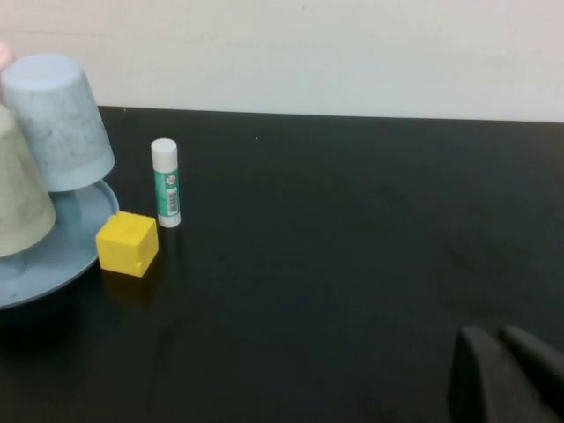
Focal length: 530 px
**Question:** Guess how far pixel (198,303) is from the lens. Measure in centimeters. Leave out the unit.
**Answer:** 39.2

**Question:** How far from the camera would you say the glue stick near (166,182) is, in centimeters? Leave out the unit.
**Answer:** 42.8

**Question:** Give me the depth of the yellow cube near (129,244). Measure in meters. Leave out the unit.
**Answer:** 0.386

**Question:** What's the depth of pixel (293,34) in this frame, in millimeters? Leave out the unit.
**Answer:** 571

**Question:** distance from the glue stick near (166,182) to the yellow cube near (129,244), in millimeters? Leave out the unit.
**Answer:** 66

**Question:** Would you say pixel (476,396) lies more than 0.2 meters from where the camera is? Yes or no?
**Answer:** no

